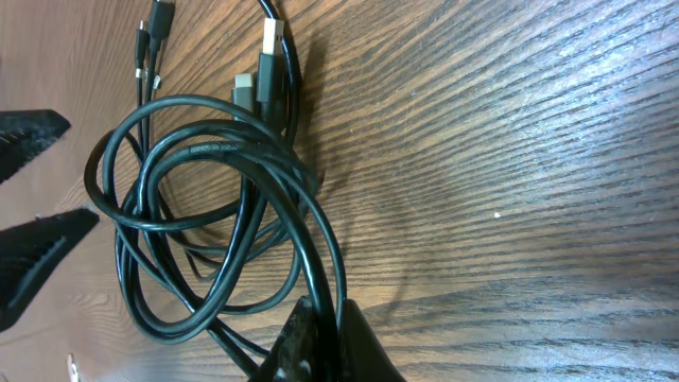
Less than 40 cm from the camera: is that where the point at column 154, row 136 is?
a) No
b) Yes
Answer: b
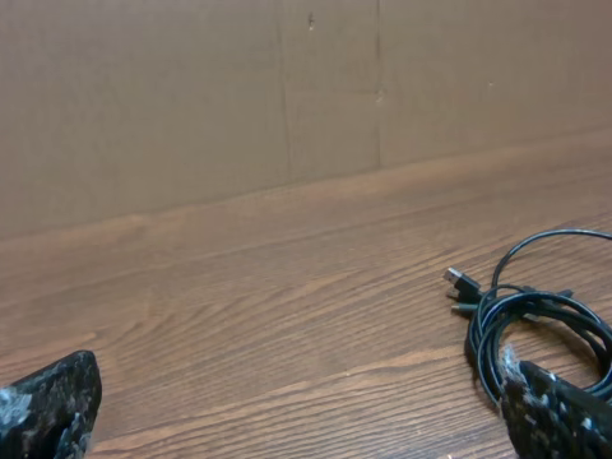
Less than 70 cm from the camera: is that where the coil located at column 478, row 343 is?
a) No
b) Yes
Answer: b
